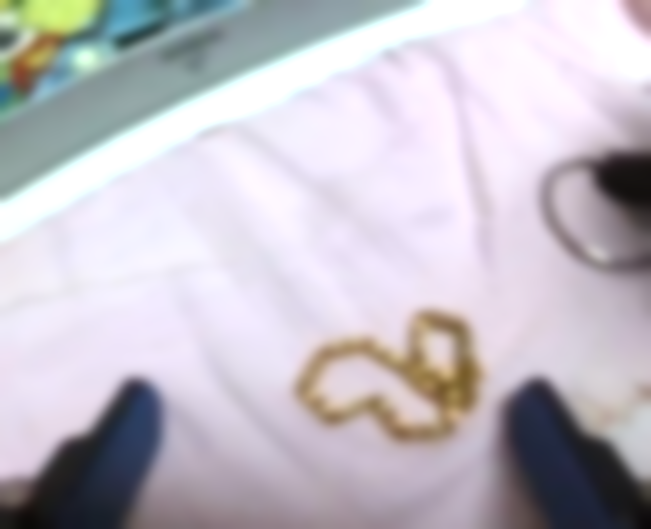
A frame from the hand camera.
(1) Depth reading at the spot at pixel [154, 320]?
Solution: Somewhere near 13.2 centimetres.
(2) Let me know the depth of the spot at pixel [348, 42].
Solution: The spot at pixel [348, 42] sits about 20.8 centimetres away.
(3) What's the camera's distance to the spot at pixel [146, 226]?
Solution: That's 15.3 centimetres.
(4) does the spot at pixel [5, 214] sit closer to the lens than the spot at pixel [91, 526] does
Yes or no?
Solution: no
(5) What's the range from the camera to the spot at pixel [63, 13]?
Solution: 25.6 centimetres or so.
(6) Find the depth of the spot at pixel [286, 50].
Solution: I'd estimate 20.3 centimetres.
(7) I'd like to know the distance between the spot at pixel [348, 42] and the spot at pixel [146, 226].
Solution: They're about 11.9 centimetres apart.
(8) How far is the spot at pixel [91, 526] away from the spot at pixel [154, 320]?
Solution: Estimated: 6.6 centimetres.
